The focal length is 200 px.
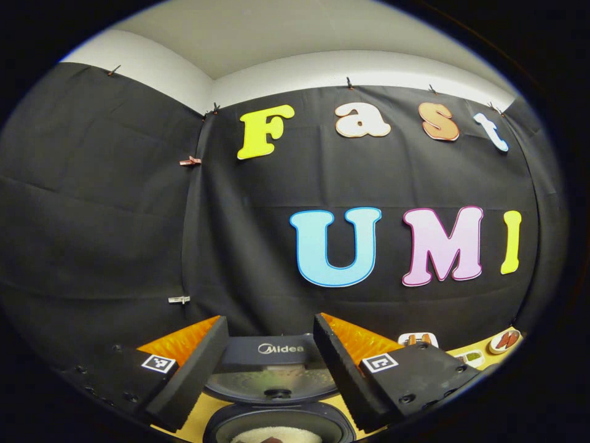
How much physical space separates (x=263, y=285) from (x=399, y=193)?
0.629 meters

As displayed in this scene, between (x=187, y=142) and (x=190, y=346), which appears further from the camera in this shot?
(x=187, y=142)

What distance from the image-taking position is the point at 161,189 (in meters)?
0.699

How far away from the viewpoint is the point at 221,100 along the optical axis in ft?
3.814

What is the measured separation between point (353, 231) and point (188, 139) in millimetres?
987

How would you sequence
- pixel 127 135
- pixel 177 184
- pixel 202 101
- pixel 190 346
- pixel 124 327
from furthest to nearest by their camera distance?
1. pixel 202 101
2. pixel 177 184
3. pixel 127 135
4. pixel 124 327
5. pixel 190 346

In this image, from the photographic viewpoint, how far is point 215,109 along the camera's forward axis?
105.7 centimetres

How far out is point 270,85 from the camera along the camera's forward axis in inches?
41.40

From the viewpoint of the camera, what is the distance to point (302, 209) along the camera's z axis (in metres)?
0.735

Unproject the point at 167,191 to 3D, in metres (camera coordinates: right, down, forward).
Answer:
(-0.561, -0.160, 0.731)

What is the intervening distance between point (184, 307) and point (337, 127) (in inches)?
43.95

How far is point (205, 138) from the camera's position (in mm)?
971

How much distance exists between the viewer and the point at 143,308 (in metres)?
0.502

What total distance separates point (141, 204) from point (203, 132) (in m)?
0.675

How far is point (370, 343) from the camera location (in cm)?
8.6

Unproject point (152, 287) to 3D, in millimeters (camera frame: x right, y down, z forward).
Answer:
(-543, 288, 569)

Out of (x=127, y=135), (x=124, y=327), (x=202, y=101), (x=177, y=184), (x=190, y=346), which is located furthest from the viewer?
(x=202, y=101)

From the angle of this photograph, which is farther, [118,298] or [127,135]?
[127,135]

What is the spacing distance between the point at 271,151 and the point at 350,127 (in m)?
0.372

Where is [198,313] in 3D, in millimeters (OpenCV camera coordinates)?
(-401, 449, 681)

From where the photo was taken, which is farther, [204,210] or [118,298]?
[204,210]

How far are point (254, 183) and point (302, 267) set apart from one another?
0.457 metres

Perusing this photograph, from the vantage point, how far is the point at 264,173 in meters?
0.830
